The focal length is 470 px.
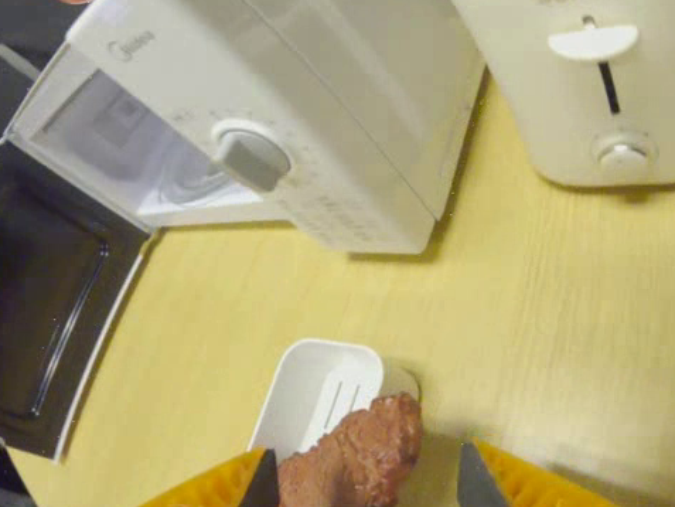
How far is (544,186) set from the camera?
0.914ft

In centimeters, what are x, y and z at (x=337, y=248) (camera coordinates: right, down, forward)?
(0.0, -0.4, 30.7)

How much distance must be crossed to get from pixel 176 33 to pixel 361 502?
22.3 centimetres

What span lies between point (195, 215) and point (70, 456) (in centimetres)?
34.4

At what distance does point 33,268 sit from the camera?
0.422m

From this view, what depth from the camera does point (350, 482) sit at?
157mm

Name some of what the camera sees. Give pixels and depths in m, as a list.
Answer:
- microwave oven (272, 68): 0.179 m

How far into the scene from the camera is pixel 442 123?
0.290 meters

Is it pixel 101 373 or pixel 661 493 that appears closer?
pixel 661 493

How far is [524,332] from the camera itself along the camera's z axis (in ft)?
0.757

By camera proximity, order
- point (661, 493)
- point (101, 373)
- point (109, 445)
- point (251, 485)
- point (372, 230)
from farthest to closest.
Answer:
point (101, 373)
point (109, 445)
point (372, 230)
point (661, 493)
point (251, 485)

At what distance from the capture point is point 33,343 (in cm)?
41.2

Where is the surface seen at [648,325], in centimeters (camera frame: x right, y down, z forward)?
(16.3, 4.0, 19.5)

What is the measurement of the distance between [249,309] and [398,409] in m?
0.219

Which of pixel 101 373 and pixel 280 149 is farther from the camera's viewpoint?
pixel 101 373

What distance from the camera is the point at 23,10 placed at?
0.656 meters

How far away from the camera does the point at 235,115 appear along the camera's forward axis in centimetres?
20.0

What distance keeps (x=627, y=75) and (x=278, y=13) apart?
16.5 centimetres
